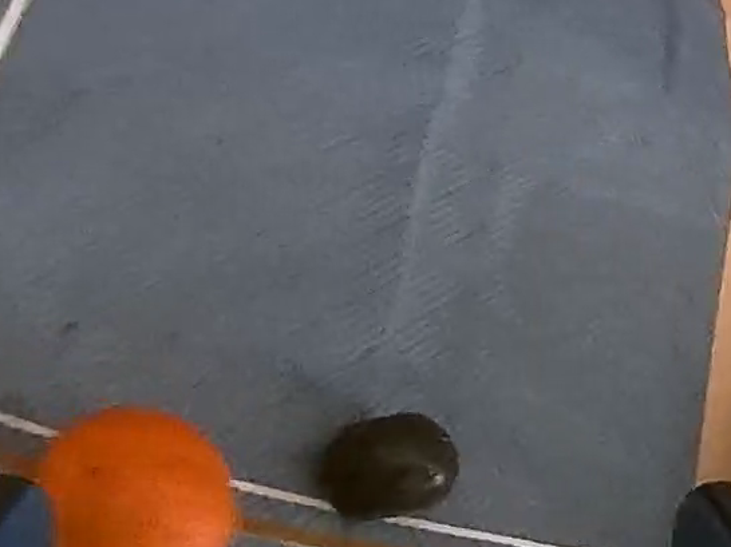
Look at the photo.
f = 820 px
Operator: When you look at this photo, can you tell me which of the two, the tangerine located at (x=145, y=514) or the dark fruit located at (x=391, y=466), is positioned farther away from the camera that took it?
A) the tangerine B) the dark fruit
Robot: B
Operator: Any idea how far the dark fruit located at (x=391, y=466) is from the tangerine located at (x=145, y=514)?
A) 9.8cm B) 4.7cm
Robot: B
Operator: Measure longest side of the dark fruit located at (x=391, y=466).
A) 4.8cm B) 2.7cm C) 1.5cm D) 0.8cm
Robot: B
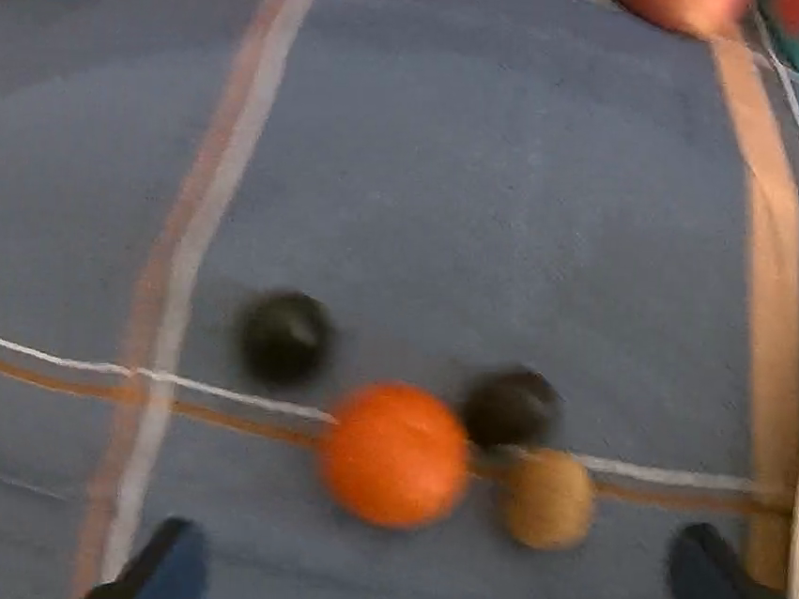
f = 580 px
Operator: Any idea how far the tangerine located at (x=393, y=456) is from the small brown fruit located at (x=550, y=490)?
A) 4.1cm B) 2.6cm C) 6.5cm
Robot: A
